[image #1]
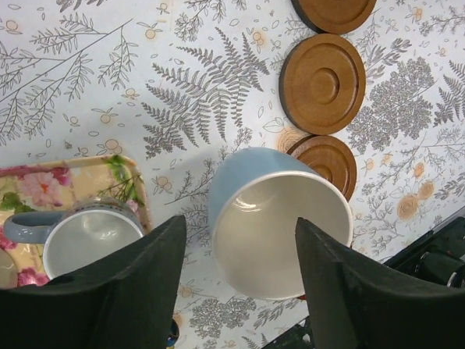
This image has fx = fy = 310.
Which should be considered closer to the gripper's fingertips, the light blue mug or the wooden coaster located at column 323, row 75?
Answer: The light blue mug
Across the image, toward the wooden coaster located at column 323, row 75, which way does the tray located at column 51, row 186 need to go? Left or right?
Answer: Right
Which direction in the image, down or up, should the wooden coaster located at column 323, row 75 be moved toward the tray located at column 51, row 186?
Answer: Down
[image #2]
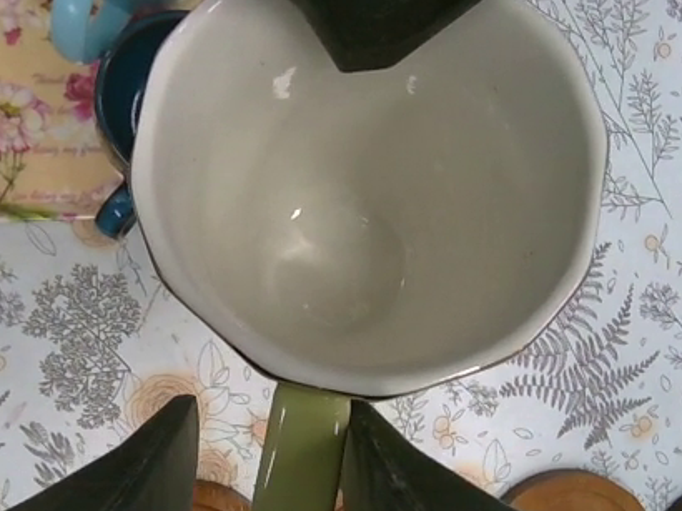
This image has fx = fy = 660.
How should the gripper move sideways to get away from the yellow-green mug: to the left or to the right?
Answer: Left
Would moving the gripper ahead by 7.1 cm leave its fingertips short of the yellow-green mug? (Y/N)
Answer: N
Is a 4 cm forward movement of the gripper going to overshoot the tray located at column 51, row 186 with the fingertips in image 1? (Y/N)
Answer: N
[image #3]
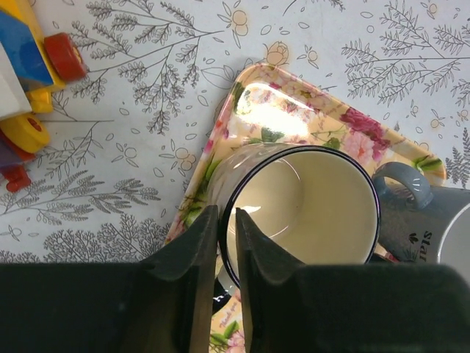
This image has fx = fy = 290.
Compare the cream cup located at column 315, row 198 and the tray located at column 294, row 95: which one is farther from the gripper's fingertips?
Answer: The tray
